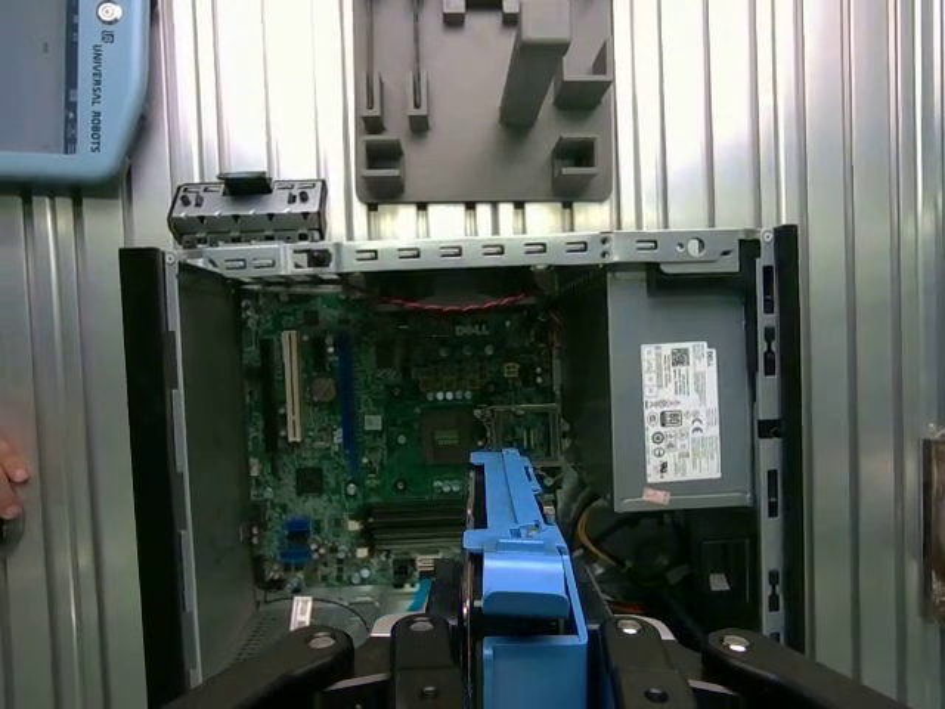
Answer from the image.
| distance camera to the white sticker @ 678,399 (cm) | 32.5 |
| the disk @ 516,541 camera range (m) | 0.135 |
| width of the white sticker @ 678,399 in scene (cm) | 4.2 |
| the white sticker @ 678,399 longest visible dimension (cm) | 7.7 |
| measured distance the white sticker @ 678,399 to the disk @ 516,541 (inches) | 8.6 |
